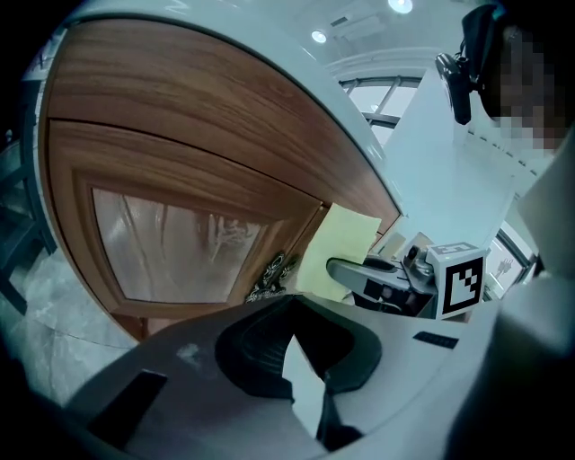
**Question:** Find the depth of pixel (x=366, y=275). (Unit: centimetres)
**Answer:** 13.4 centimetres

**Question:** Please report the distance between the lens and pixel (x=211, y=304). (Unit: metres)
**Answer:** 0.202 metres

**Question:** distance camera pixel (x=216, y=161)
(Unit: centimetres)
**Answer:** 8.7 centimetres

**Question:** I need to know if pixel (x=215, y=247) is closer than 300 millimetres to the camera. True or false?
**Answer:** true

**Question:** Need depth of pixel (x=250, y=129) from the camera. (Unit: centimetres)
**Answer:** 8.2 centimetres

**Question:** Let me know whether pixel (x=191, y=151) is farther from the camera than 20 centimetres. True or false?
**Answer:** false

